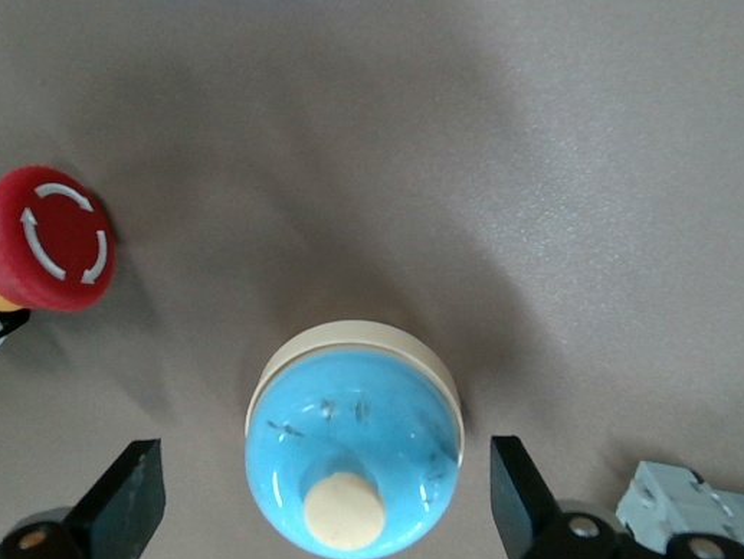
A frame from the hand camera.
(1) Distance of the grey-white block at <720, 517> from the gripper fingertips?
a: 5.0 centimeters b: 24.1 centimeters c: 2.3 centimeters d: 10.9 centimeters
Solution: d: 10.9 centimeters
